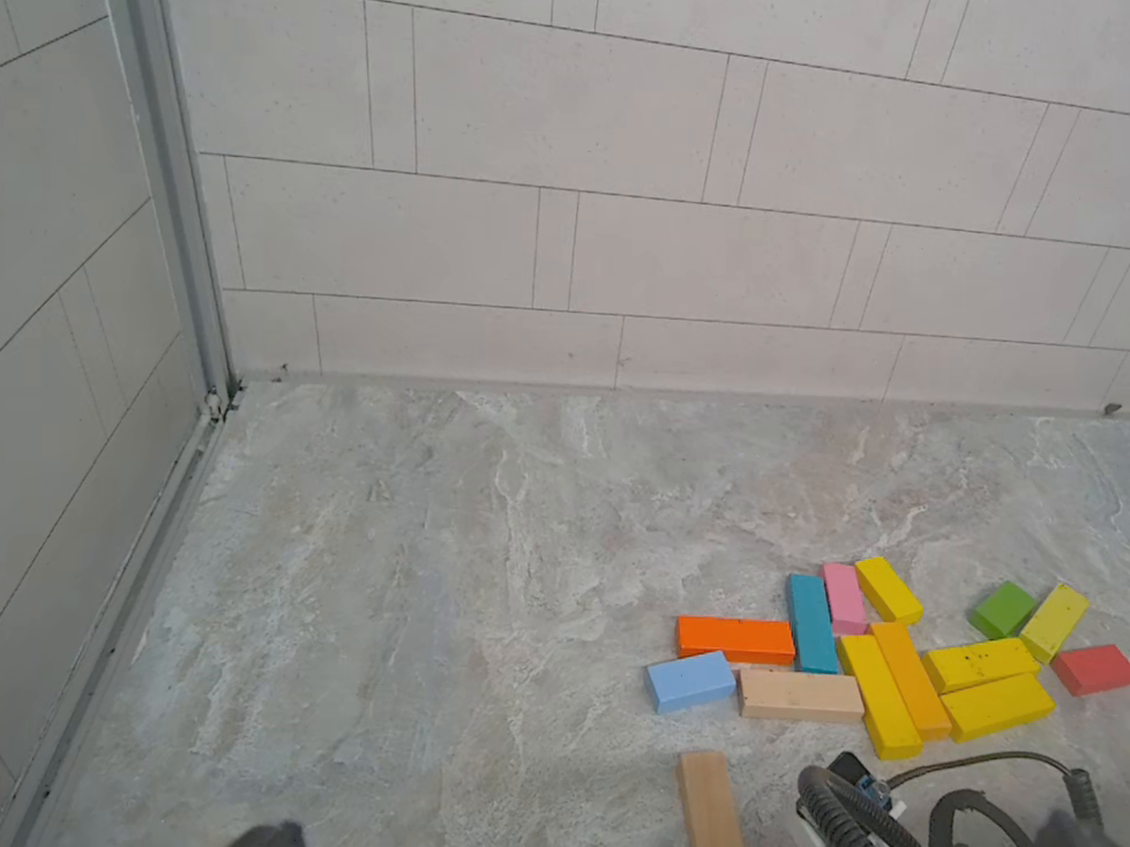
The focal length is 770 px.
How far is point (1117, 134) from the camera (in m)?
0.77
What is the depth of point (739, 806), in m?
0.48
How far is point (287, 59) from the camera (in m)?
0.60
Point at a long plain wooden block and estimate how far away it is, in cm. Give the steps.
Location: (779, 691)
Edges: (741, 691), (862, 697)
Span in the image = sqrt((862 - 741)**2 + (697 - 691)**2) = 121 px
Real span ~ 8.7 cm
Distance from the camera = focal length * real span / span in the image = 770 * 8.7 / 121 = 55.4 cm
